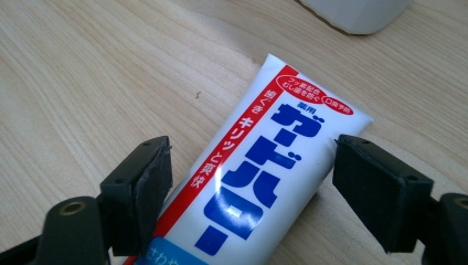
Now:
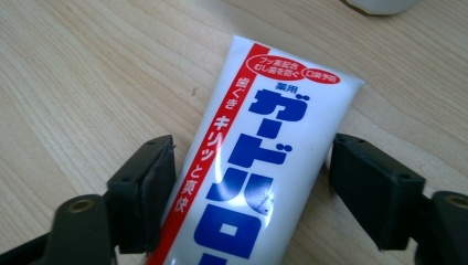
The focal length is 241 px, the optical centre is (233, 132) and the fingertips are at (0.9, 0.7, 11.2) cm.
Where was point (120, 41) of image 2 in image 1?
[134, 52]
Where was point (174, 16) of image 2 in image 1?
[182, 32]
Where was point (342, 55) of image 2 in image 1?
[327, 67]
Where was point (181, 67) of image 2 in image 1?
[187, 75]
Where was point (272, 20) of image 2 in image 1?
[266, 37]
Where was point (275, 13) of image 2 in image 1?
[269, 32]
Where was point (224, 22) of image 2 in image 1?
[225, 38]
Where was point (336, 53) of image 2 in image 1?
[321, 65]
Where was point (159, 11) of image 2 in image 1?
[169, 28]
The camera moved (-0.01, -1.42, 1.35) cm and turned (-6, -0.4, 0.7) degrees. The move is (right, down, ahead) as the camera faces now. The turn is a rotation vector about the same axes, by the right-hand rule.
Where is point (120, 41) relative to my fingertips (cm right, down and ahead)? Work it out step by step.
Match in image 1: (134, 52)
Lens distortion: small
Without the rotation = (134, 52) rotated by (6, 0.4, -0.7) degrees = (131, 24)
Shift in y = 24 - 41 = -17 px
Pixels from centre = 24 - 132 = -108 px
Depth = (focal length × move down - pixels from centre × move ahead) / shift = (241 × (-1.42) - (-108) × 1.35) / (-17) = (-342.22 - (-145.8)) / (-17) = -196.42 / (-17) = 11.6 cm
Right of the camera = (x - centre x) × depth / focal length = (120 - 233) × 11.6 / 241 = -5.4 cm
Down from the camera = (y - centre y) × depth / focal length = (41 - 132) × 11.6 / 241 = -4.4 cm
From the fingertips = (right, down, depth) - fingertips = (-5.4, -4.4, 11.6) - (0.9, 0.7, 11.2) = (-6.3, -5.1, 0.4) cm
Between the fingers? no
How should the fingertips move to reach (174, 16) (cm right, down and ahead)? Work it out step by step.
Match in image 1: (182, 32)
Lens distortion: small
Without the rotation = (182, 32) rotated by (6, 0.4, -0.7) degrees = (180, 2)
Shift in y = 2 - 16 = -14 px
Pixels from centre = 2 - 132 = -130 px
Depth = (focal length × move down - pixels from centre × move ahead) / shift = (241 × (-1.42) - (-130) × 1.35) / (-14) = (-342.22 - (-175.5)) / (-14) = -166.72 / (-14) = 11.9 cm
Right of the camera = (x - centre x) × depth / focal length = (174 - 233) × 11.9 / 241 = -2.9 cm
Down from the camera = (y - centre y) × depth / focal length = (16 - 132) × 11.9 / 241 = -5.7 cm
From the fingertips = (right, down, depth) - fingertips = (-2.9, -5.7, 11.9) - (0.9, 0.7, 11.2) = (-3.8, -6.4, 0.7) cm
Between the fingers? no
